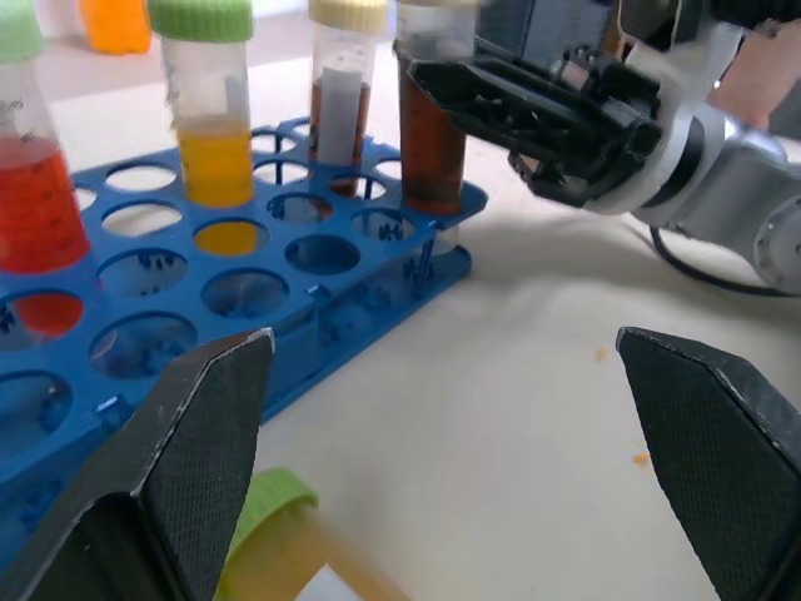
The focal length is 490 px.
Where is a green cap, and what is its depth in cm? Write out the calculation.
Position in the image: (220, 21)
Opposite edges: (150, 21), (252, 21)
Span in pixels = 252 - 150 = 102 px
Real span ≈ 3.3 cm
Distance from the camera = focal length × real span / span in pixels = 490 × 3.3 / 102 = 15.9 cm
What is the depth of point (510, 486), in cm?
16.9
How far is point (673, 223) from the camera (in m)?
0.25
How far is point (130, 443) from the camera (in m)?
0.06
